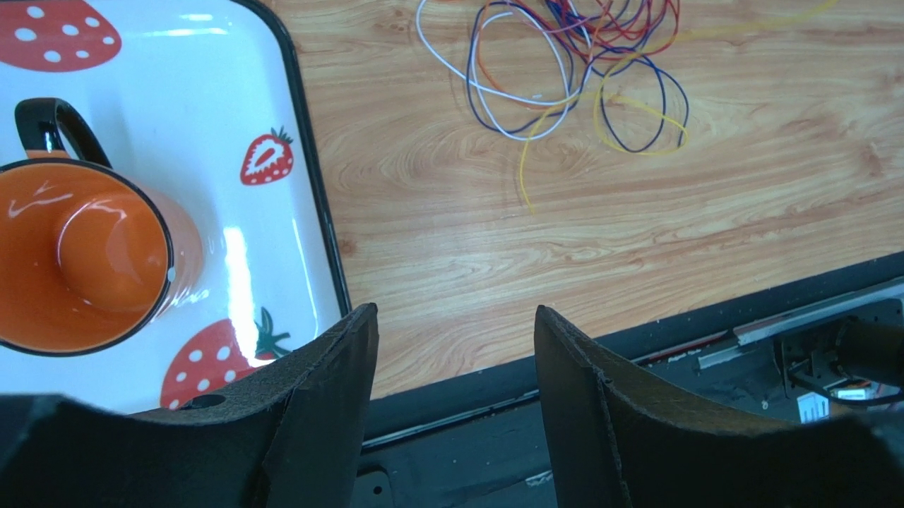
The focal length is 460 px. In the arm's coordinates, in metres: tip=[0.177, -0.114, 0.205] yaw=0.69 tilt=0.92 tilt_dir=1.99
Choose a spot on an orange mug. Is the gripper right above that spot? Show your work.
Orange mug: at (85, 264)
Where the gripper would land: (370, 282)
Offset right in the picture: about -0.171 m
Offset up in the picture: about 0.013 m
Picture right, in the arm's axes = (cos(yaw), sin(yaw)) = (cos(0.69), sin(0.69)) = (0.771, 0.637)
Picture up, in the arm's axes = (-sin(yaw), cos(yaw)) = (-0.637, 0.771)
Move = offset right * picture right + offset up * picture up = -0.171 * (0.771, 0.637) + 0.013 * (-0.637, 0.771) = (-0.140, -0.099) m
Goal = tip + move = (0.177, -0.114) + (-0.140, -0.099) = (0.037, -0.213) m
Distance to move = sqrt((-0.140)^2 + (-0.099)^2) = 0.171 m
Lined up (within 0.02 m)? 0.171 >= 0.02, so no
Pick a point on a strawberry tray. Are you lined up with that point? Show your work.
Strawberry tray: at (213, 64)
Where the gripper would land: (370, 282)
Offset right in the picture: about -0.104 m
Offset up in the picture: about 0.143 m
Picture right, in the arm's axes = (cos(yaw), sin(yaw)) = (cos(0.69), sin(0.69)) = (0.771, 0.637)
Picture up, in the arm's axes = (-sin(yaw), cos(yaw)) = (-0.637, 0.771)
Move = offset right * picture right + offset up * picture up = -0.104 * (0.771, 0.637) + 0.143 * (-0.637, 0.771) = (-0.171, 0.044) m
Goal = tip + move = (0.177, -0.114) + (-0.171, 0.044) = (0.006, -0.070) m
Distance to move = sqrt((-0.171)^2 + 0.044^2) = 0.177 m
Lined up (within 0.02 m)? 0.177 >= 0.02, so no
